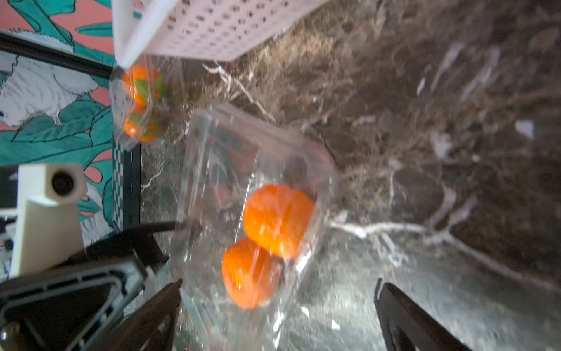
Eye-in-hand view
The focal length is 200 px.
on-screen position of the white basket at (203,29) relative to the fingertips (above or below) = above
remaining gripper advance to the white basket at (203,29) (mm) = 120
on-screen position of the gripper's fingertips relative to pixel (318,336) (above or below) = above
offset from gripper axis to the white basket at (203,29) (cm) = left by 6 / up by 12
